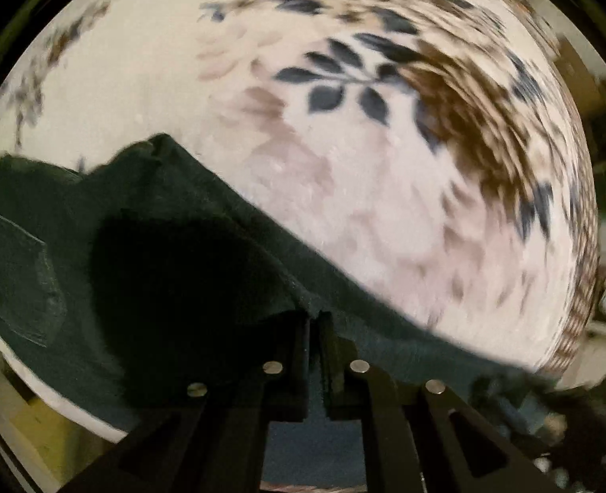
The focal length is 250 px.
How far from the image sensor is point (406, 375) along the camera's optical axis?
12.7 cm

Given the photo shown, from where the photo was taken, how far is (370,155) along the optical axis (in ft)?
0.423

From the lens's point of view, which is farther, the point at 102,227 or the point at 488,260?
the point at 488,260

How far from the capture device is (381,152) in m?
0.130

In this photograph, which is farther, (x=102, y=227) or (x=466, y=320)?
(x=466, y=320)

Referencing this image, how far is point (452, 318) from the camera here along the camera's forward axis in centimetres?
14.0

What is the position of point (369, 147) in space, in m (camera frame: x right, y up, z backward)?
(0.038, 0.058, -0.129)

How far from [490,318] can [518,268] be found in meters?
0.051

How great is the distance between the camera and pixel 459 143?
13.7cm

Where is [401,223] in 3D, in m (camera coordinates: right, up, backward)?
(0.056, 0.014, -0.132)

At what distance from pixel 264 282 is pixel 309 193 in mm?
51

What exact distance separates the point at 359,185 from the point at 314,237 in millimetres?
38

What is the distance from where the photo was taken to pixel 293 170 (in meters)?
0.125

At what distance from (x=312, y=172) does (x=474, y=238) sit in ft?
0.392

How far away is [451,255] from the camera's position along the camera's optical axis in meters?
0.137

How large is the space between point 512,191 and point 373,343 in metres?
0.169

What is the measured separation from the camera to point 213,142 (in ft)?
0.403

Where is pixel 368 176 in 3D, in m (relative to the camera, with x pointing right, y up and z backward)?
(0.036, 0.039, -0.129)

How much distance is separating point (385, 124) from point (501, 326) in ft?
0.604

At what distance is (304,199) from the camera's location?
0.126 m

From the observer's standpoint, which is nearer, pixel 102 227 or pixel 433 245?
pixel 102 227
